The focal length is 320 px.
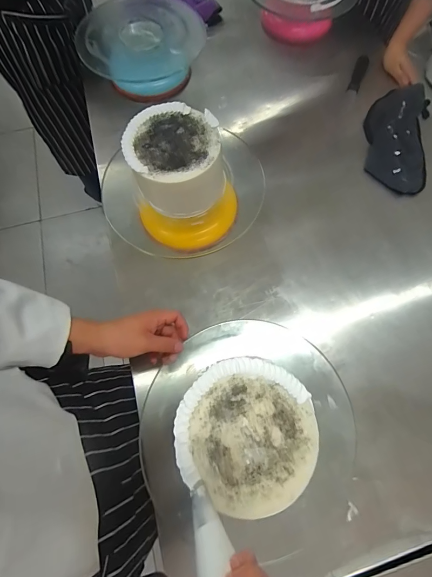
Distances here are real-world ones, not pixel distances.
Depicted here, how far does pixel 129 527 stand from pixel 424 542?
1.401 ft

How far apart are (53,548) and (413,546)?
48.7 centimetres

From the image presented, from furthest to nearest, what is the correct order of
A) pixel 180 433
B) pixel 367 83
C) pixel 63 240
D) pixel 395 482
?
pixel 63 240, pixel 367 83, pixel 395 482, pixel 180 433

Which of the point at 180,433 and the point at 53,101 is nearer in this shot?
the point at 180,433

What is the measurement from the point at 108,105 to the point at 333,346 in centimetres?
81.7

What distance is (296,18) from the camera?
2.321 feet

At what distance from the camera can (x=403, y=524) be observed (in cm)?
48.6

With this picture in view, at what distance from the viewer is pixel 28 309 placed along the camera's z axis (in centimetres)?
38.7

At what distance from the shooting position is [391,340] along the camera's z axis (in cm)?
55.6

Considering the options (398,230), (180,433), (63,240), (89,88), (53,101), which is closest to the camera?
(180,433)

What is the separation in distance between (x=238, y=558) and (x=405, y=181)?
0.679 meters

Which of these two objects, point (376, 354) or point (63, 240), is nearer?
point (376, 354)

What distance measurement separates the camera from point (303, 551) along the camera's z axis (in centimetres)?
48.0

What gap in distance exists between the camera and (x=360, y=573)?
1.555ft

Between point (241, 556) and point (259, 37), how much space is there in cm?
104.2

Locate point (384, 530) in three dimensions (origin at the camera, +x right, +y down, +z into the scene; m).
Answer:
(0.249, 0.348, 0.483)

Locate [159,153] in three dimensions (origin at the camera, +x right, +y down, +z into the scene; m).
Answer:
(-0.085, -0.209, 0.472)

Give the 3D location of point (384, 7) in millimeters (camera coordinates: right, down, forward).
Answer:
(482, -806, 807)

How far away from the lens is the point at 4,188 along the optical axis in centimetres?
158.1

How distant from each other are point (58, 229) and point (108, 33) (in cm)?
101.7

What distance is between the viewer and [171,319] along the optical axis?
0.487 metres

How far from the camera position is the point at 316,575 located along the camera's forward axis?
0.474 metres

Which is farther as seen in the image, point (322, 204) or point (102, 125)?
point (102, 125)
